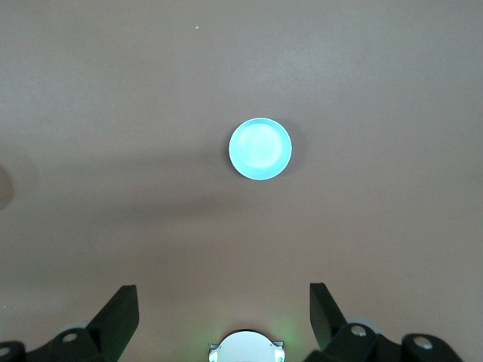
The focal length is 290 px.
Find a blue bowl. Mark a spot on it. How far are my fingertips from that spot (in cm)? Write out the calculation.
Where the fingertips would meet: at (224, 288), depth ~ 16.4 cm
Blue bowl: at (260, 145), depth ~ 59.4 cm
Ahead = object depth - fingertip depth = 59.4 - 16.4 = 43.0 cm
Right of the fingertips ~ 4.6 cm
Down from the fingertips ~ -13.5 cm
Total distance = sqrt(ahead**2 + right**2 + down**2) = sqrt(43.0**2 + 4.6**2 + (-13.5)**2) = 45.3 cm
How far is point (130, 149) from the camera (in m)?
0.608
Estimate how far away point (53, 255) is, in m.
0.681
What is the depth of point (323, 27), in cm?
53.5
